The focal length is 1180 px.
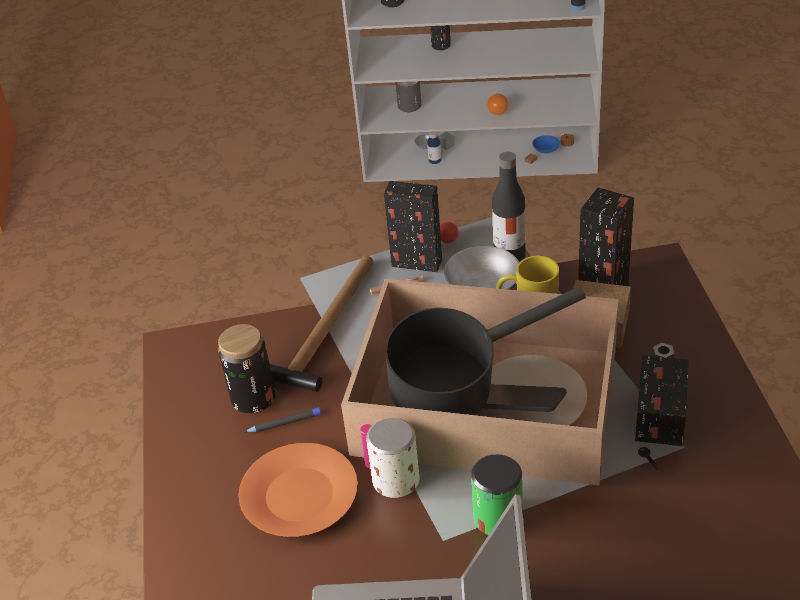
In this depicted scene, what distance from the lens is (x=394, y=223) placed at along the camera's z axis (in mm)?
2176

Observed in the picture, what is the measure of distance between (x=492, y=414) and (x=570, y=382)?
0.148 m

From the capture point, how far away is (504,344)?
2066 mm

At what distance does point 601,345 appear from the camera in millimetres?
2025

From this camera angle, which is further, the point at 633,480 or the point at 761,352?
the point at 761,352

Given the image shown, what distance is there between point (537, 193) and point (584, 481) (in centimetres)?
219.5

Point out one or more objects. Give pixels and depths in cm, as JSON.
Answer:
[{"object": "bottle", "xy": [509, 209], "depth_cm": 213.6}, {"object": "box", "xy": [606, 238], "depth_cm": 202.7}]

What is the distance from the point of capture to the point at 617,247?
2035 mm

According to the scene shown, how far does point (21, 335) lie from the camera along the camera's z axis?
3.588 m

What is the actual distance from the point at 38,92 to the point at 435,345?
3201mm

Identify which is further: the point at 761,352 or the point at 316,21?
the point at 316,21

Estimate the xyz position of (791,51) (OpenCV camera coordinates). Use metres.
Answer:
(1.478, -0.938, 4.454)

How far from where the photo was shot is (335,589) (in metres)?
1.704

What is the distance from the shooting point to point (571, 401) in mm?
1939

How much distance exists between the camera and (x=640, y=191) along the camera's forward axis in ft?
12.739

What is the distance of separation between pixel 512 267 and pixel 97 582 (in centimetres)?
140.1

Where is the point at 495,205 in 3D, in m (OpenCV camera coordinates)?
(0.174, -0.172, 2.146)
